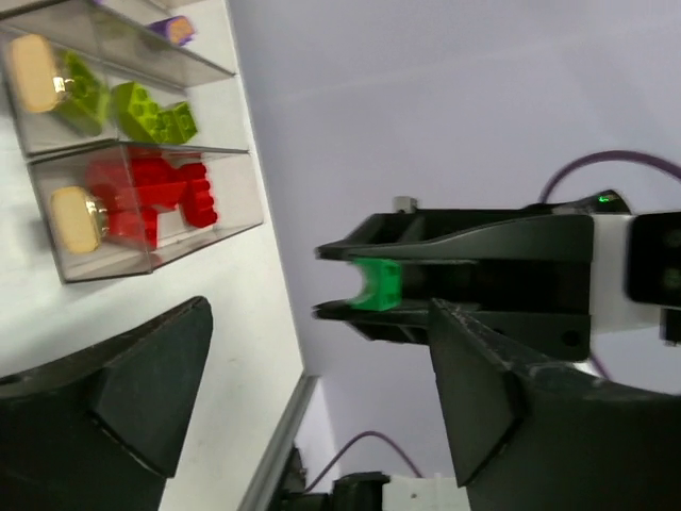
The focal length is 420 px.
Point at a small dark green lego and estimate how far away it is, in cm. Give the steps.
Position in the image: (381, 293)
Endpoints: (375, 310), (377, 259)
Apparent span = √((377 − 375)² + (310 − 259)²) = 51 px
True span ≈ 1.9 cm
Depth = focal length × true span / apparent span = 420 × 1.9 / 51 = 15.6 cm
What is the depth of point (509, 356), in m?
0.090
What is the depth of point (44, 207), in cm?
25.6
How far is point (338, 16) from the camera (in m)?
0.631
